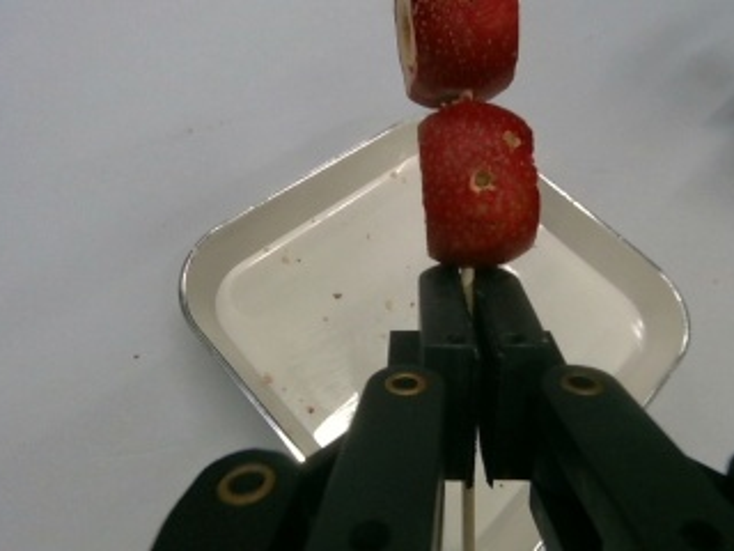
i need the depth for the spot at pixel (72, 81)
24.8 cm.
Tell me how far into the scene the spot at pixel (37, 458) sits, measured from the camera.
16.1 cm.
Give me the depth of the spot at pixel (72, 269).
19.6 cm.
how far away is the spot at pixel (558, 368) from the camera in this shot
7.1 cm.
